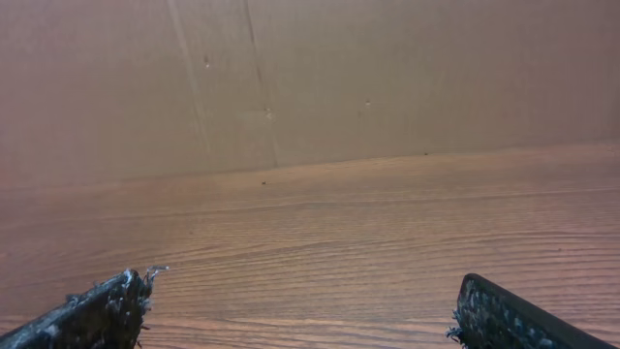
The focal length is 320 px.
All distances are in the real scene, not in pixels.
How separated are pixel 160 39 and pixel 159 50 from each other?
2.2 cm

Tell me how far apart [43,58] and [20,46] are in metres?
0.05

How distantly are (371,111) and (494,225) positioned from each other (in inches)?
11.55

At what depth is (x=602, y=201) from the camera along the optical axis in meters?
0.40

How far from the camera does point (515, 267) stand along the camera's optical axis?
0.33 m

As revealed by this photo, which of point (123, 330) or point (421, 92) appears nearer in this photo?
point (123, 330)

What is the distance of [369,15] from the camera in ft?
1.72

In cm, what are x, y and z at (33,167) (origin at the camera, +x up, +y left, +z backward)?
(1.3, 66.1, -75.2)

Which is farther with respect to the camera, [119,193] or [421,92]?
[119,193]

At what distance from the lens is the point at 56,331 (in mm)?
61

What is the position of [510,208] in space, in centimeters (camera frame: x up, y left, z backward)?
(-4.8, -26.8, -41.2)

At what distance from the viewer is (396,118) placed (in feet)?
1.94

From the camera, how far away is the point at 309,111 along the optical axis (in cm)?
60.7

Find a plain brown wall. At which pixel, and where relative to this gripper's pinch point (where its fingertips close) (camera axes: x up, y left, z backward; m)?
(339, 77), offset (0.209, -0.059, -0.478)

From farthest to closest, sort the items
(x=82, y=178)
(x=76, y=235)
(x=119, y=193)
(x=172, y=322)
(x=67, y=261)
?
(x=82, y=178) → (x=119, y=193) → (x=76, y=235) → (x=67, y=261) → (x=172, y=322)

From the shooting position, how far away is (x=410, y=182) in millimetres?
517

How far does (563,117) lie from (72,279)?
818mm

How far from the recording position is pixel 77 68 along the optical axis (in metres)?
0.63
